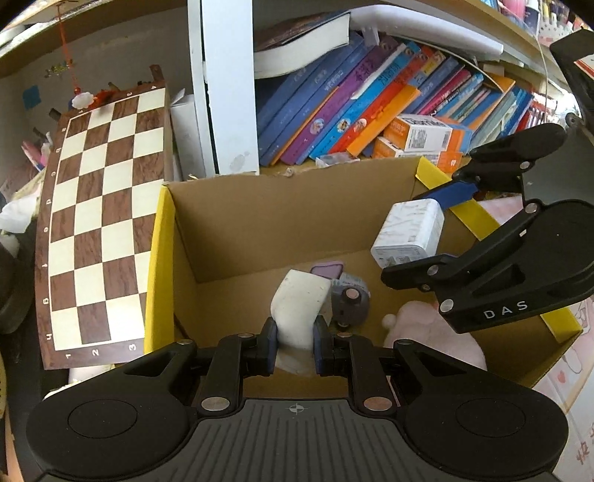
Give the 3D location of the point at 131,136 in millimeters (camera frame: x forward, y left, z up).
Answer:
(217, 162, 117)

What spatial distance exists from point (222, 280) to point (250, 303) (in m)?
0.041

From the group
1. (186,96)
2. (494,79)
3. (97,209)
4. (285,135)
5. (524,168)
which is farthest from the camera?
(494,79)

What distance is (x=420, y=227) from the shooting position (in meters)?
0.176

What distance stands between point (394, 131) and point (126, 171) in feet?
1.091

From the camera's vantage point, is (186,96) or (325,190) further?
(186,96)

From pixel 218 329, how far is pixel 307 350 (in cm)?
12.8

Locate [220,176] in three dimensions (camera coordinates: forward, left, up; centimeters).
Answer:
(20.0, 5.9, 6.1)

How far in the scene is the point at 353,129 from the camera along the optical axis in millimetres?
358

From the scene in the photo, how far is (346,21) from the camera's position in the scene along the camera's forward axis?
21.1cm

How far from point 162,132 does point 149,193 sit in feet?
0.221

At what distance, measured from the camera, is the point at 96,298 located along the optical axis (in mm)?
175

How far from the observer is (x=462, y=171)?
0.546 feet

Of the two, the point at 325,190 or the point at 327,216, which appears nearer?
the point at 325,190

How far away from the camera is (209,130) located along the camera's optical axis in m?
0.228

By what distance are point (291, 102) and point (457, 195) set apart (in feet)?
0.772

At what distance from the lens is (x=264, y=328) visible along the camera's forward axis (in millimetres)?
127

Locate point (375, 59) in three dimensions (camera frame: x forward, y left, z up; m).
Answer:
(0.290, -0.103, 0.262)

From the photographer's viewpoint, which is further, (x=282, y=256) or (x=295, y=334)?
(x=282, y=256)

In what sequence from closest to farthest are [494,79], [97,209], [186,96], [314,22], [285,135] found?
[97,209], [314,22], [186,96], [285,135], [494,79]

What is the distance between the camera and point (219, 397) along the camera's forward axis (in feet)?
0.203

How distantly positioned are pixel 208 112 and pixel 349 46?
0.669 feet

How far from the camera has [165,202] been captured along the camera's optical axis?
0.581 feet
